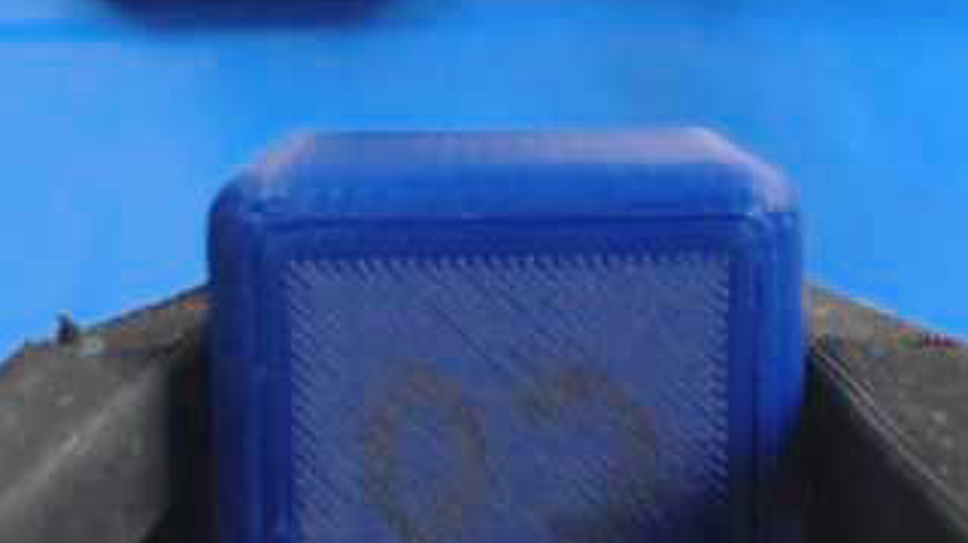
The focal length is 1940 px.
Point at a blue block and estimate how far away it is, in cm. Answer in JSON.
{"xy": [505, 353], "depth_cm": 14.5}
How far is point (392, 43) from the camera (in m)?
0.620
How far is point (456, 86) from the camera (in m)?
0.608
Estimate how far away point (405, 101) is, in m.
0.602
